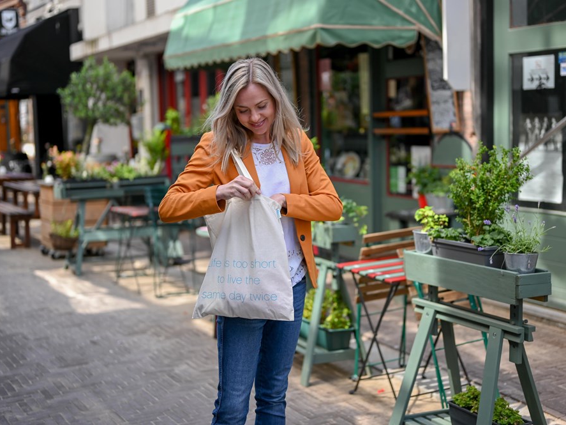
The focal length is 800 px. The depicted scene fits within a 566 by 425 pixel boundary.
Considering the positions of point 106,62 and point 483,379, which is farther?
point 106,62

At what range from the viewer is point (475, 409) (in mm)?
4001

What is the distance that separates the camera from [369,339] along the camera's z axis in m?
6.75

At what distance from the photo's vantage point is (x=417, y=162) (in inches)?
353

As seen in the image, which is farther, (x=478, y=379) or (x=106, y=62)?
(x=106, y=62)

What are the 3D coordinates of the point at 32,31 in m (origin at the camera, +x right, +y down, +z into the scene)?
(-5.30, -3.82, 17.08)

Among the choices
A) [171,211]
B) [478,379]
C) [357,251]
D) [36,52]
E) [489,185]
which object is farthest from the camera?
[36,52]

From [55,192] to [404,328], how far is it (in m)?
5.97

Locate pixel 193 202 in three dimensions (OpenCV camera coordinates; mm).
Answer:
(-368, -42, 3319)

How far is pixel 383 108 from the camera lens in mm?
9561

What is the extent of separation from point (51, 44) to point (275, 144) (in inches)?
600

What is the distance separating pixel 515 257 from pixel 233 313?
1410 millimetres

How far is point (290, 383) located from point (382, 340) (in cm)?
129

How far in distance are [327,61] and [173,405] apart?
20.9 feet

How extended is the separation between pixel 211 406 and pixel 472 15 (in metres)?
4.47

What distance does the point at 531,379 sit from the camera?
387 cm

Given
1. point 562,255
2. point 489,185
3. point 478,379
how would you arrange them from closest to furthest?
point 489,185, point 478,379, point 562,255

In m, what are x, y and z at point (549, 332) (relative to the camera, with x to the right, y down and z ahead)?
(2.24, 1.01, 6.74)

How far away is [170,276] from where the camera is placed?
10.0 meters

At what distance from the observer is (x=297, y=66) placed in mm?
11225

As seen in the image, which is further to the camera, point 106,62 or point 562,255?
point 106,62

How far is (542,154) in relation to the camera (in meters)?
7.05

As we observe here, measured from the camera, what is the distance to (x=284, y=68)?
1172cm
